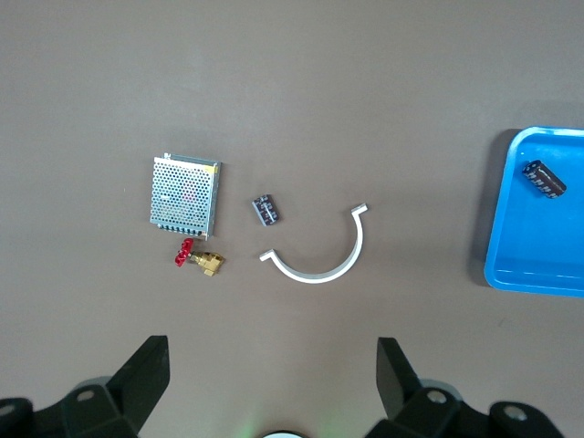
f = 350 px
> Should the camera swing left or right to bring the tray @ (510, 265) toward the centre of the view?
right
> When adding a border on one side to centre the tray @ (510, 265), which side gets the border, right or left?
right
